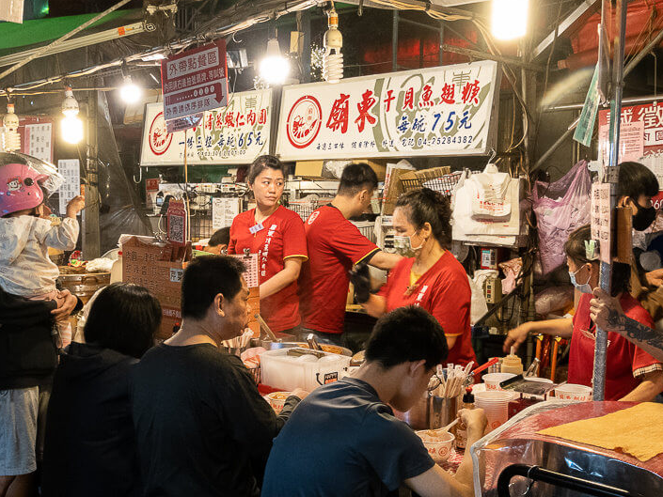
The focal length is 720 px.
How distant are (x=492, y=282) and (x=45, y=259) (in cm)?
399

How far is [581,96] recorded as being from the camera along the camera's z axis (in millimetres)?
6710

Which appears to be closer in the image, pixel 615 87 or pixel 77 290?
pixel 615 87

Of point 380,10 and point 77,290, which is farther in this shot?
point 380,10

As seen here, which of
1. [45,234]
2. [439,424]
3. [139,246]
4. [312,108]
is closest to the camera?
[439,424]

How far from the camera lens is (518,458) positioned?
6.93 ft

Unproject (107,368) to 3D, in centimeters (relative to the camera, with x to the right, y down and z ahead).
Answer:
(-105, 56, 331)

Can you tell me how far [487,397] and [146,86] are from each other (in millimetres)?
8391

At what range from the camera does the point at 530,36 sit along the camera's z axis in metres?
6.81

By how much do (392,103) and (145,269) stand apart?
3249 mm

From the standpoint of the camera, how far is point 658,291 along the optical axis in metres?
3.61

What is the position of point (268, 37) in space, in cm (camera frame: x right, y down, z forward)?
(-80, -267, 920)

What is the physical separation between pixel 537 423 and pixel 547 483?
9.2 inches

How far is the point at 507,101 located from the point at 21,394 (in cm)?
499

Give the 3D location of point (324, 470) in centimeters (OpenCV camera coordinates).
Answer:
(-2, 73, 234)

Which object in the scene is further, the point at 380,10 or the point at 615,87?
the point at 380,10

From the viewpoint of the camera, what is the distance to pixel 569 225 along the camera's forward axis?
622 cm

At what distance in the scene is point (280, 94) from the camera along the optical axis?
330 inches

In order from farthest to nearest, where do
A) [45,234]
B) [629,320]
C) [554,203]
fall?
1. [554,203]
2. [45,234]
3. [629,320]

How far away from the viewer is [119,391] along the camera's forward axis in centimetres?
329

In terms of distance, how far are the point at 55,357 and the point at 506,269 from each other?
162 inches

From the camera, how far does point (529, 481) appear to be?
2.15m

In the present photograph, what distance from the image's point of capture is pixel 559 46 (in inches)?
272
